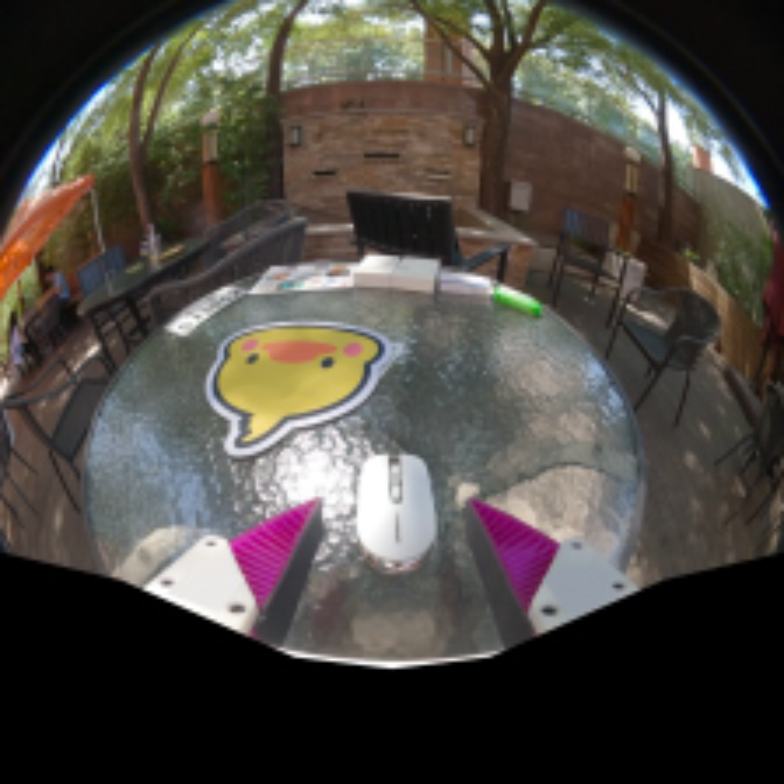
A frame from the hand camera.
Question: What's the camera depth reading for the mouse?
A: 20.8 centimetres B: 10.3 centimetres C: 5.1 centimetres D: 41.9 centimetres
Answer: A: 20.8 centimetres

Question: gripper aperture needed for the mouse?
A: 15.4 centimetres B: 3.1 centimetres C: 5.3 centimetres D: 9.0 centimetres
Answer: C: 5.3 centimetres

